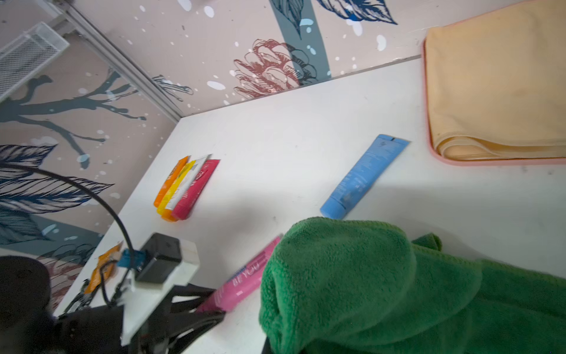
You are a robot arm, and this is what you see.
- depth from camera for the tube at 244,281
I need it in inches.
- About 10 in.
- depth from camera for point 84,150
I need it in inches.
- About 23 in.
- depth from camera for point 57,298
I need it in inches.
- About 21 in.
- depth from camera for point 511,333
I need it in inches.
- About 6 in.
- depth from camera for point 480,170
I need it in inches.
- About 9 in.
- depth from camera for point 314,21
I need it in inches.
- About 16 in.
